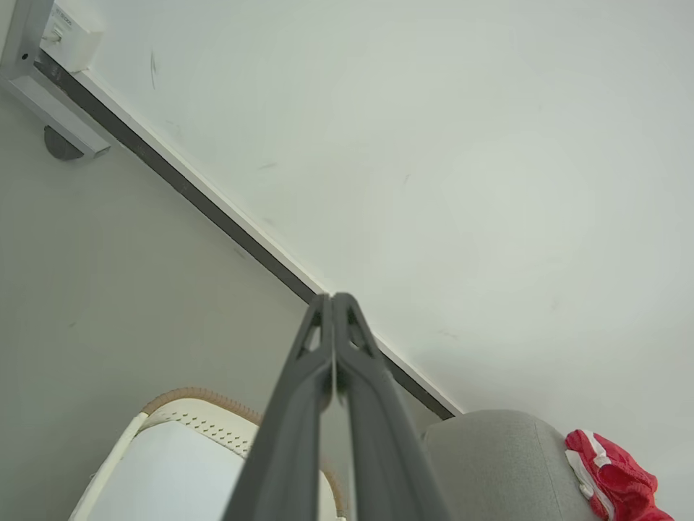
The scene depth at pixel 326,219 is 74 cm.
A string stretched from pixel 45,194 to the basket at 201,396 would measure 44 cm.
The photo places the basket at 201,396 at a depth of 38 cm.
From the camera's viewpoint, the farther of pixel 634,255 and pixel 450,71 is pixel 634,255.
In this image, the depth of pixel 595,108 is roughly 57 cm.
From where the picture was taken, pixel 101,47 is about 62 cm away.
